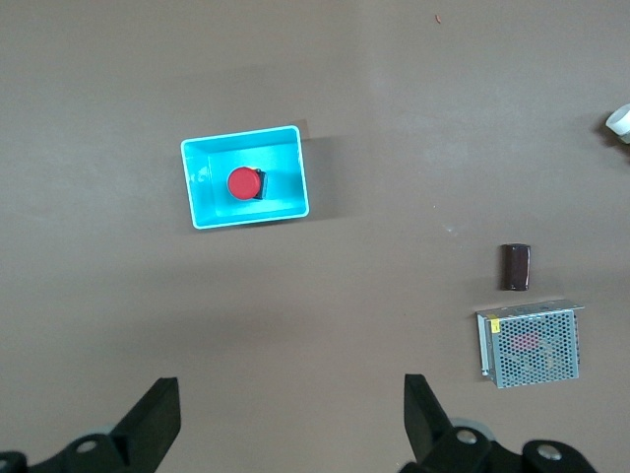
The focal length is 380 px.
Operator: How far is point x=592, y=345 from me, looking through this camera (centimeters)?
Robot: 53.8 cm
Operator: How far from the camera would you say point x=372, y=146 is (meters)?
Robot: 0.516 m
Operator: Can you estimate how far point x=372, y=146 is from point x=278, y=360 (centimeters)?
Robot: 33.2 cm
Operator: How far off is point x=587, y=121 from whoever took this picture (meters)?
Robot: 0.502 m
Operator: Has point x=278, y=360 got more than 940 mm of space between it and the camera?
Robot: no
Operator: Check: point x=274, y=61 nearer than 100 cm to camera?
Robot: yes
